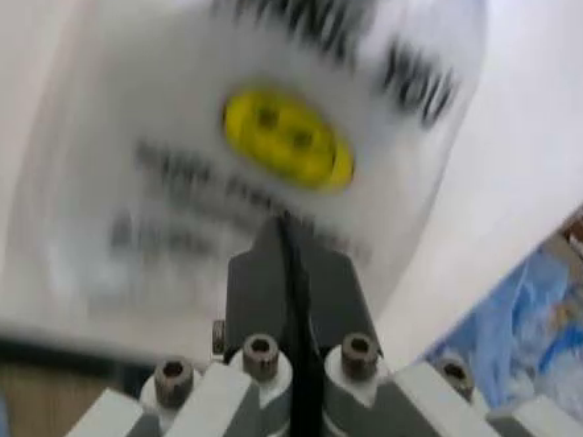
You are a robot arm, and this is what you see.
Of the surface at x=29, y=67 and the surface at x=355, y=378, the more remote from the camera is the surface at x=29, y=67.
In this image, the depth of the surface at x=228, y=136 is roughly 36.1 cm.
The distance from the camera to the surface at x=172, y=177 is 36.5 cm.
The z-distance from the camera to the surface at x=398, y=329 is 70.8 cm.
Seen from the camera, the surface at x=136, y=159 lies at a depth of 34.1 cm.
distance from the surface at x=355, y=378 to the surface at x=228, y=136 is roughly 29.0 cm
